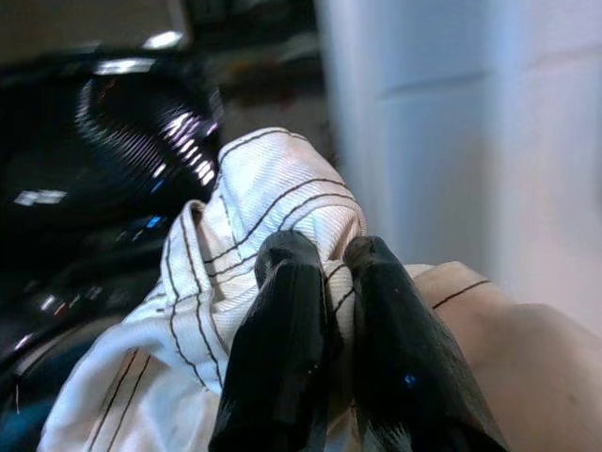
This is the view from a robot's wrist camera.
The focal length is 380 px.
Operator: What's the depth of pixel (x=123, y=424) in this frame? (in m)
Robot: 0.115m
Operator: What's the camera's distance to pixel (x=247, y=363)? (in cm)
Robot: 6.1cm
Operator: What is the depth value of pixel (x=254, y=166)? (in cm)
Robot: 12.1cm
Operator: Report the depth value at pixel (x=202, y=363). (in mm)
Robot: 102mm
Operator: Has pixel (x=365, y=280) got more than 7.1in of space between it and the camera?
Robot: no
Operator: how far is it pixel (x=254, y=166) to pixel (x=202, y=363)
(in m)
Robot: 0.060m
